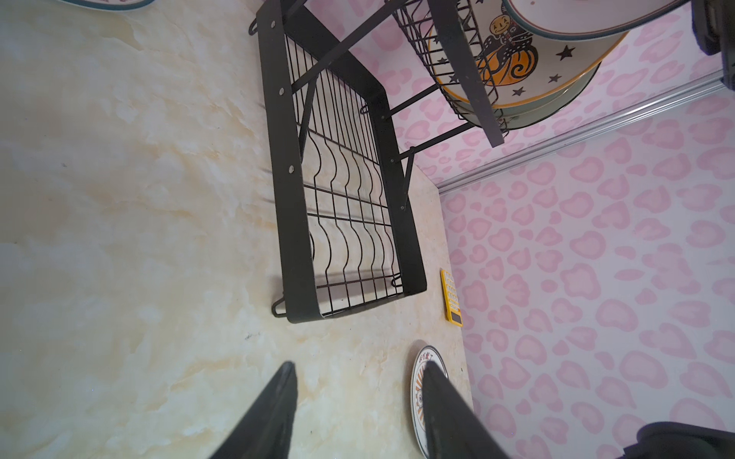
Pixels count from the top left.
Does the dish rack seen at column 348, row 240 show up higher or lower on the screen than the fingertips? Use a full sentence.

The dish rack seen at column 348, row 240 is higher in the camera image.

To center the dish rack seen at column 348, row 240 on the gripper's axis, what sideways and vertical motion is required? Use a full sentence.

The gripper should go 0.4 inches to the left and 4.4 inches down.

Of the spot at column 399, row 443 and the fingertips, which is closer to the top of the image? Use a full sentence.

The fingertips are closer to the top edge than the spot at column 399, row 443.

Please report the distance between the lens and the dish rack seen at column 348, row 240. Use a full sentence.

The dish rack seen at column 348, row 240 has a depth from the camera of 16.4 inches.

